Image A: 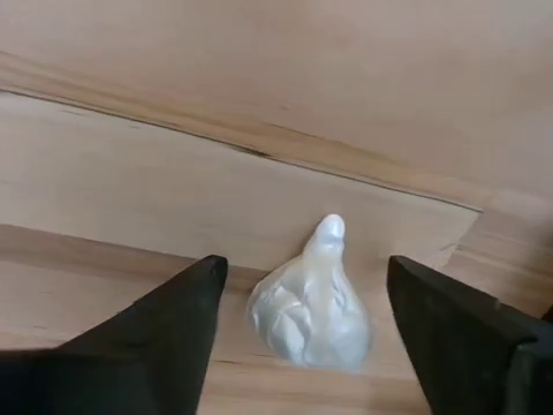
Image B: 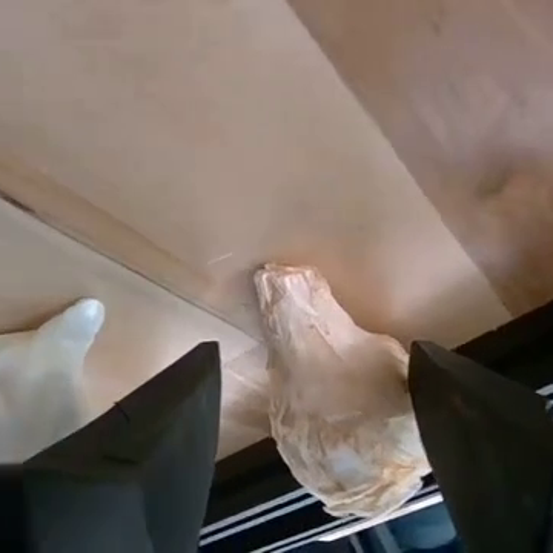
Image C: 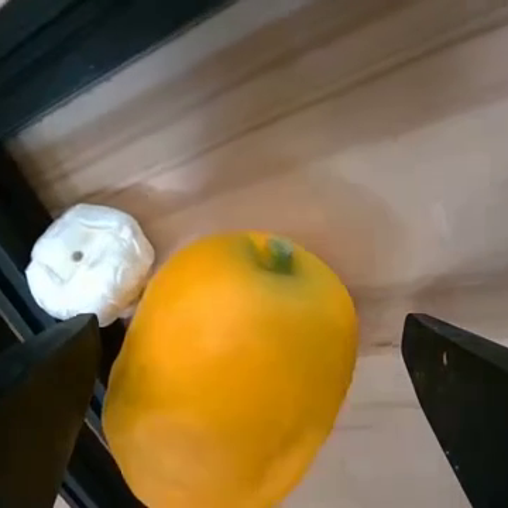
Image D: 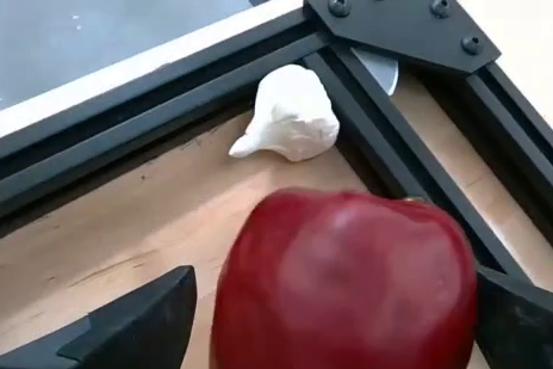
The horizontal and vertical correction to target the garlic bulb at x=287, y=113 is 1.6 cm to the left and 4.2 cm up.
